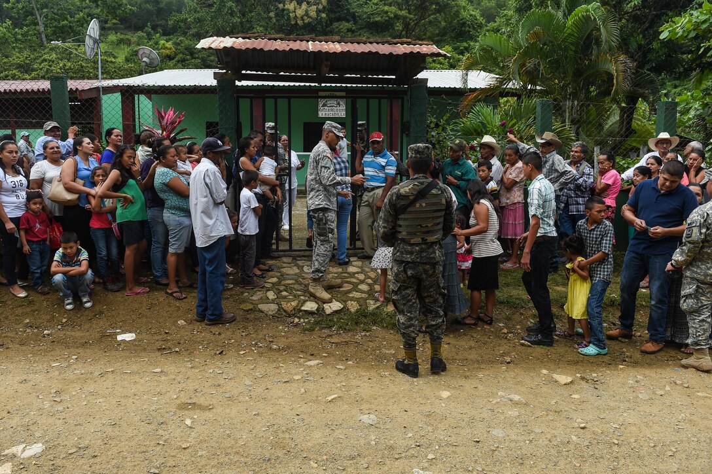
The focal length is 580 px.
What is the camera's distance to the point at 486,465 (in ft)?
11.3

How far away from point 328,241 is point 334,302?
0.67m

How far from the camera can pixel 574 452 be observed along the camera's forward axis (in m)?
3.61

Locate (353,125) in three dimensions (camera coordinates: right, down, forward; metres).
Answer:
(-0.04, -1.36, 7.03)

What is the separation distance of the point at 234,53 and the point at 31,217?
2.84m

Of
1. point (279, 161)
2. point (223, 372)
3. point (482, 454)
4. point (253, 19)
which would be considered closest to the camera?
point (482, 454)

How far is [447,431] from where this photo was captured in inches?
149

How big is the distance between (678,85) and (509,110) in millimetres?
8670

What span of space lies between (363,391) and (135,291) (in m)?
3.10

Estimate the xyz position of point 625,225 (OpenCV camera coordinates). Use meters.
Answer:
(3.95, -0.16, 8.50)

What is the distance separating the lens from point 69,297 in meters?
5.96

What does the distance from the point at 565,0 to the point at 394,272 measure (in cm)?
979

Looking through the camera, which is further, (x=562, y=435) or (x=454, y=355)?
(x=454, y=355)

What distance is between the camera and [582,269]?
5.34 meters

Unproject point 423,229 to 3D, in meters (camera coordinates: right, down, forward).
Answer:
(0.53, -0.06, 4.52)

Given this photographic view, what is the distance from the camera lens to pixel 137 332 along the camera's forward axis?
18.6 ft

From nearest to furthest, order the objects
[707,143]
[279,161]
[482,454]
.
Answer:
1. [482,454]
2. [279,161]
3. [707,143]

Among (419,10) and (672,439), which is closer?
(672,439)

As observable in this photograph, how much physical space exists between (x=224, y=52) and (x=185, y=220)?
6.71ft

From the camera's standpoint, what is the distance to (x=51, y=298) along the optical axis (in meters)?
6.16

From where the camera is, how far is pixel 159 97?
15875mm

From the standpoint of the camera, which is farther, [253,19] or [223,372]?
[253,19]

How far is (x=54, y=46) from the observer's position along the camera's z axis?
27.3 meters
